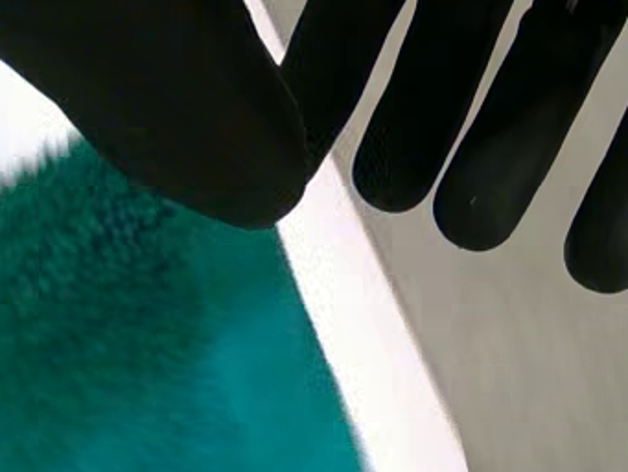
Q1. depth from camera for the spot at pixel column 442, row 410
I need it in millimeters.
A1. 626

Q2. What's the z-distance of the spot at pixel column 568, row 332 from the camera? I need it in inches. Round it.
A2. 23

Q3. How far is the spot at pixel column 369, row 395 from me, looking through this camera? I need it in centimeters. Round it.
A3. 51

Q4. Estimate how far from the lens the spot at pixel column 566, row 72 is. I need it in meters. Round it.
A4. 0.13

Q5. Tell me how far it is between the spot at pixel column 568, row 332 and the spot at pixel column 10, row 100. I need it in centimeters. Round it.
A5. 45

